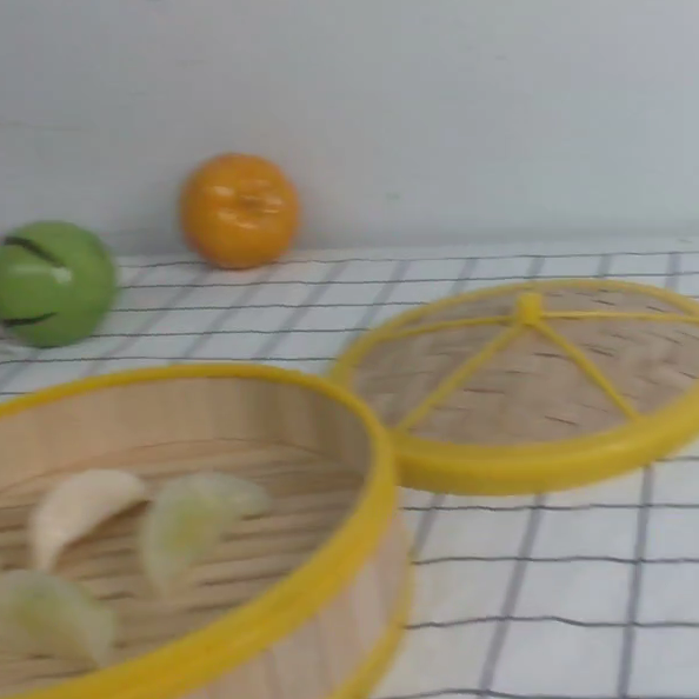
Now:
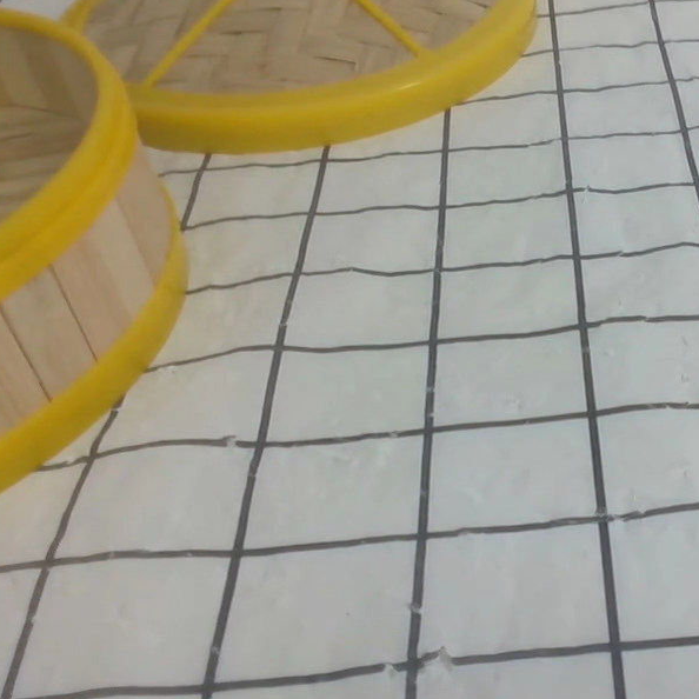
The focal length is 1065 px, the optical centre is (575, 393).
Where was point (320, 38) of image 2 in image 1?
[544, 399]
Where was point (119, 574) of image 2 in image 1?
out of view
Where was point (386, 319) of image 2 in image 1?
[580, 671]
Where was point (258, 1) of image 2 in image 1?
[495, 365]
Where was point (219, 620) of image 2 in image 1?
out of view
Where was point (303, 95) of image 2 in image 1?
[525, 451]
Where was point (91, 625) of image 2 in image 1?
out of view
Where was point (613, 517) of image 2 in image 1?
out of view
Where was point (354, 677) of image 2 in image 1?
out of view
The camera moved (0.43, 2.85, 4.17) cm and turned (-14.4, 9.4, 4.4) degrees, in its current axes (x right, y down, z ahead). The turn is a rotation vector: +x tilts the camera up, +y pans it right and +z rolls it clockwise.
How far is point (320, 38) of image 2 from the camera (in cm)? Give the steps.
In image 1: (544, 399)
Lens distortion: small
Without the rotation = (544, 399) rotated by (14.4, -9.4, -4.4) degrees = (352, 133)
Disparity in y = 133 - 38 = 95 px
Pixels from centre = 133 - 393 = -260 px
Depth = (focal length * move down - pixels from centre * move ahead) / disparity = (1065 * 2.85 - (-260) * 4.17) / 95 = (3035.25 - (-1084.2)) / 95 = 4119.45 / 95 = 43.4 cm
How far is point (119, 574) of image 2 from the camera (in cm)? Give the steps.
In image 1: out of view, so can't triangulate
Depth by eye ~ 28.1 cm
